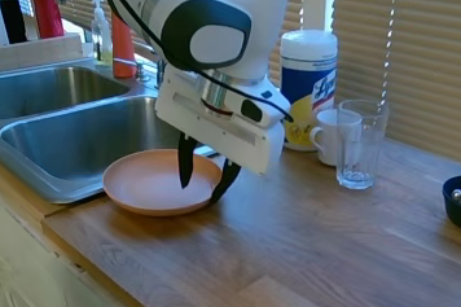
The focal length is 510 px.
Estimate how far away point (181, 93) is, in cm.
71.2
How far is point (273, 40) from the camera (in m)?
0.624
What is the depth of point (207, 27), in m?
0.540
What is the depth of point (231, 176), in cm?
73.7
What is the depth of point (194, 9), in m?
0.528
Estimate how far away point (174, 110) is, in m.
0.728
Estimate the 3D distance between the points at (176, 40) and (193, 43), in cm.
1.8
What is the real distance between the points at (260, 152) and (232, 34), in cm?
16.9
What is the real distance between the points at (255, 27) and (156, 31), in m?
0.119
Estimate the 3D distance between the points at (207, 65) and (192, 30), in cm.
4.5
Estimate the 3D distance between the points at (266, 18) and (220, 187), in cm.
25.4
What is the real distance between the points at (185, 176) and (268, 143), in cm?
17.9
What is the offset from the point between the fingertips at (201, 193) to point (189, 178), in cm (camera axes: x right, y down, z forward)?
-1.9, -2.5, 0.5
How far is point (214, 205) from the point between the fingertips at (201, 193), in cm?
3.5
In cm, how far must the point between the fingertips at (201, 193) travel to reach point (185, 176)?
3.5
